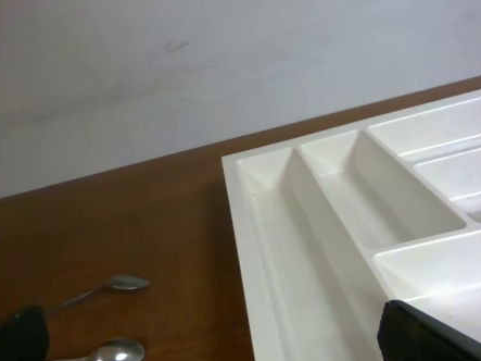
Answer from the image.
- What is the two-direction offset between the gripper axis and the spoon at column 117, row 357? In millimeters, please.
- Left: 79 mm; down: 167 mm.
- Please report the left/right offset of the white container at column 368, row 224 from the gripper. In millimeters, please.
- Right: 155 mm.
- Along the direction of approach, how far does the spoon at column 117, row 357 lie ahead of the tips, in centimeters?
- Approximately 12.5 cm.
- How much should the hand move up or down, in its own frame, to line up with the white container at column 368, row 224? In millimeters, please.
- Down: 111 mm.
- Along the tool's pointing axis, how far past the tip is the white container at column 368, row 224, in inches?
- Approximately 9.4 in.
